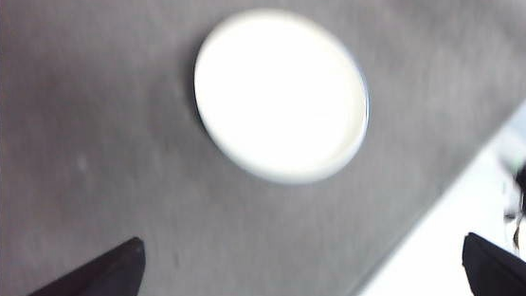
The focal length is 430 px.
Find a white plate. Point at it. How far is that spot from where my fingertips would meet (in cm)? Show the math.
Where the fingertips would meet: at (309, 247), depth ~ 12.3 cm
White plate: at (282, 93), depth ~ 50.7 cm
Ahead = object depth - fingertip depth = 50.7 - 12.3 = 38.4 cm
Right of the fingertips ~ -2.8 cm
Down from the fingertips ~ -8.9 cm
Distance = sqrt(ahead**2 + right**2 + down**2) = sqrt(38.4**2 + (-2.8)**2 + (-8.9)**2) = 39.5 cm
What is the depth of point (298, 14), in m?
0.555
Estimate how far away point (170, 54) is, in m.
0.486
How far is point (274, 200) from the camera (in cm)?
47.2
